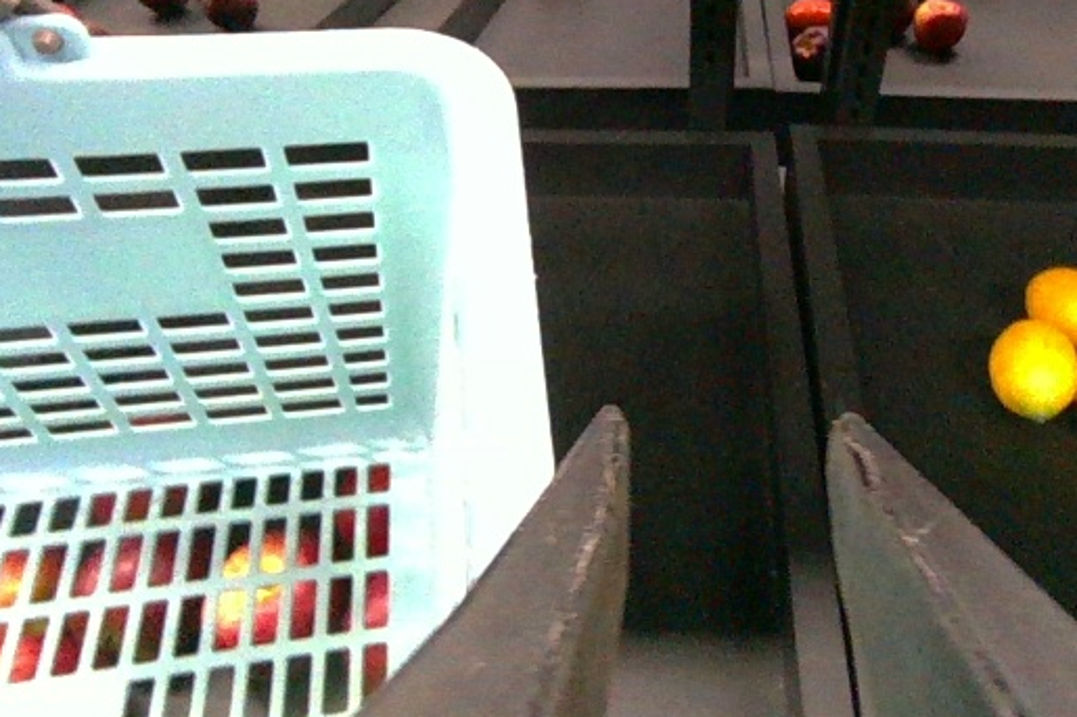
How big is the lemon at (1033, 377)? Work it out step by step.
Physical size: about 8.0 cm
Endpoints: (1033, 320), (1033, 419)
Apparent size = 419 - 320 = 99 px
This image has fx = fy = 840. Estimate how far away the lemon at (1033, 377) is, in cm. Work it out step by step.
Distance = focal length * physical size / apparent size = 840 * 8.0 / 99 = 67.9 cm
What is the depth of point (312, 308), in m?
0.316
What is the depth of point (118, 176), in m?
0.259
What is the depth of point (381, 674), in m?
0.305
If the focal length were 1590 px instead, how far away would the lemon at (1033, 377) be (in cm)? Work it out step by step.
Distance = focal length * physical size / apparent size = 1590 * 8.0 / 99 = 128.5 cm
